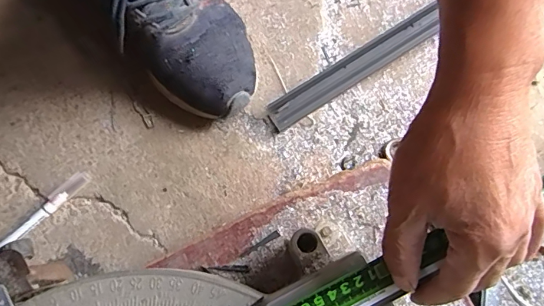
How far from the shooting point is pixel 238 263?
393 mm

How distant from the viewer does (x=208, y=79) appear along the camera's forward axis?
0.441 meters

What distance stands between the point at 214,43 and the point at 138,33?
0.241 feet

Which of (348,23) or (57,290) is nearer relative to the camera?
(57,290)

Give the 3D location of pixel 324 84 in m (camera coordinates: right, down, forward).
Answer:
(0.058, -0.073, 0.473)

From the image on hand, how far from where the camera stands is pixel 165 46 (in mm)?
441

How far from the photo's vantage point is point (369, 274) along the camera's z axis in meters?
0.284

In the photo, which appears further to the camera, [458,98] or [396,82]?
[396,82]

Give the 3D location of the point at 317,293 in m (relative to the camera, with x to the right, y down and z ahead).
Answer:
(0.031, 0.095, 0.281)

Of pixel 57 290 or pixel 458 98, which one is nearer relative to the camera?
pixel 458 98

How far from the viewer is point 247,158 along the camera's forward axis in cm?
45.7

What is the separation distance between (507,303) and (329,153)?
22.7 cm

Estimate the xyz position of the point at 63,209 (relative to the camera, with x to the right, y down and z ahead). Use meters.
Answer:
(-0.209, 0.058, 0.455)

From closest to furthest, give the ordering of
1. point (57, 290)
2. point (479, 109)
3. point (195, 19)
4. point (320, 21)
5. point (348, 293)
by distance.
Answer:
point (479, 109)
point (348, 293)
point (57, 290)
point (195, 19)
point (320, 21)

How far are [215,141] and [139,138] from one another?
0.263ft

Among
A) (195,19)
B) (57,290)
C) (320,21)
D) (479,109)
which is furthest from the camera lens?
(320,21)

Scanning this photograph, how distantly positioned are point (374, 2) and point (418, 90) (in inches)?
4.73

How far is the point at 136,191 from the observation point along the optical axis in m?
0.454

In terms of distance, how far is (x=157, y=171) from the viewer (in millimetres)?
461

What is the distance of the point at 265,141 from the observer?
46.2 centimetres

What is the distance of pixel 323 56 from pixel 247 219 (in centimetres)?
20.7

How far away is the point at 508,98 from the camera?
0.218 m

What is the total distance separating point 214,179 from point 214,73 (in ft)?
0.345
